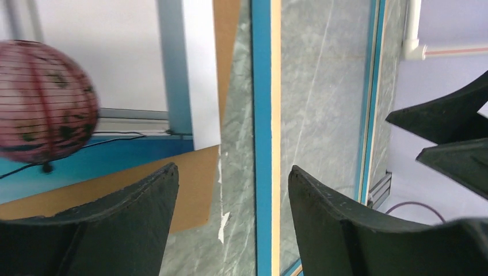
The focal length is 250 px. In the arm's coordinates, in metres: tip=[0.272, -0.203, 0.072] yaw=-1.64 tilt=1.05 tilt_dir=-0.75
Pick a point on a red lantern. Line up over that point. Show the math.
Red lantern: pixel (48, 97)
Going straight down, the gripper lands at: (180, 155)
Gap right in the picture ≈ -0.077 m
Gap up in the picture ≈ 0.041 m
Picture right, in the arm's axes = (cos(yaw), sin(yaw)) = (cos(-1.64), sin(-1.64)) = (-0.069, -0.998)
Picture up, in the arm's axes = (-sin(yaw), cos(yaw)) = (0.998, -0.069)
Move = gap right × picture right + gap up × picture up = -0.077 × (-0.069, -0.998) + 0.041 × (0.998, -0.069) = (0.046, 0.074) m
Goal = tip + move = (0.272, -0.203) + (0.046, 0.074) = (0.318, -0.129) m
Distance to move = √(0.046² + 0.074²) = 0.087 m
Lined up already (within 0.02 m)? 0.087 ≥ 0.02, so no
